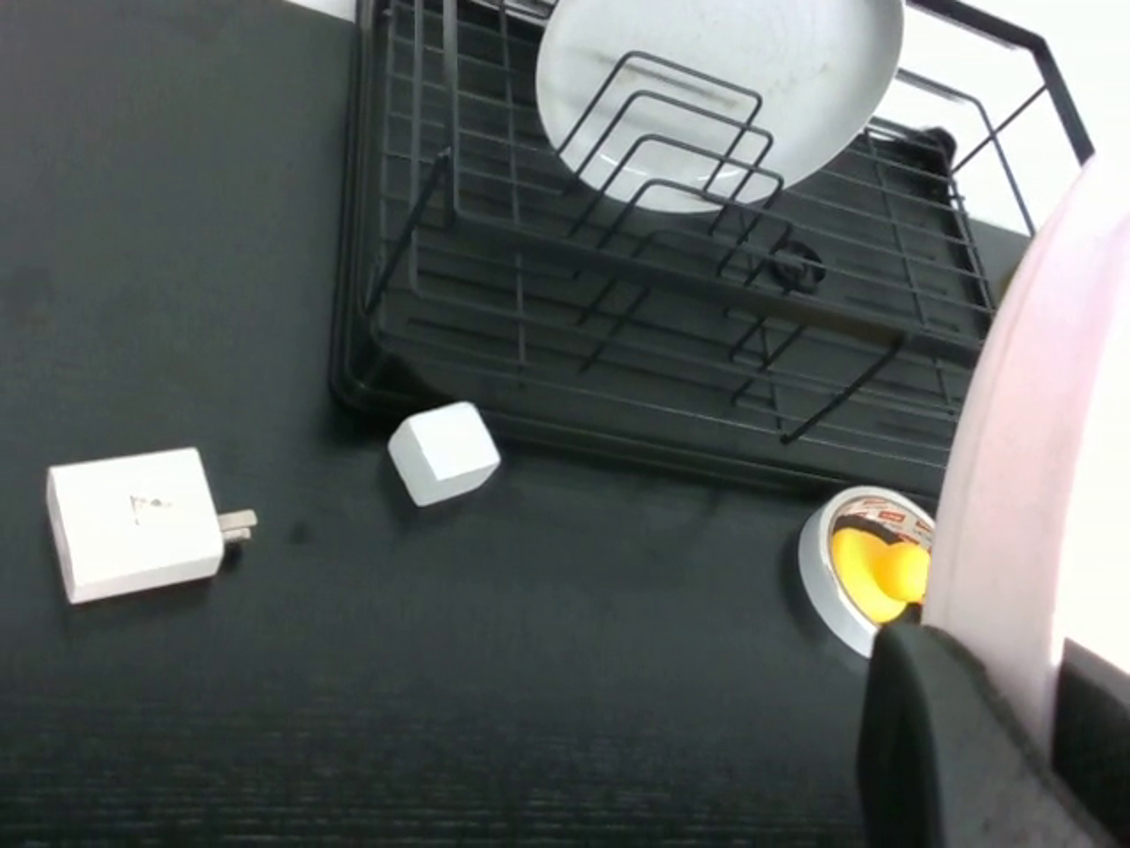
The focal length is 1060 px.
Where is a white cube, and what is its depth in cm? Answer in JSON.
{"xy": [444, 453], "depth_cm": 46.5}
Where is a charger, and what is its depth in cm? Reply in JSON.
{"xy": [140, 520], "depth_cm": 39.1}
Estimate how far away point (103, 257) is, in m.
0.48
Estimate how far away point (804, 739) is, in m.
0.49
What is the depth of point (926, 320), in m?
0.69
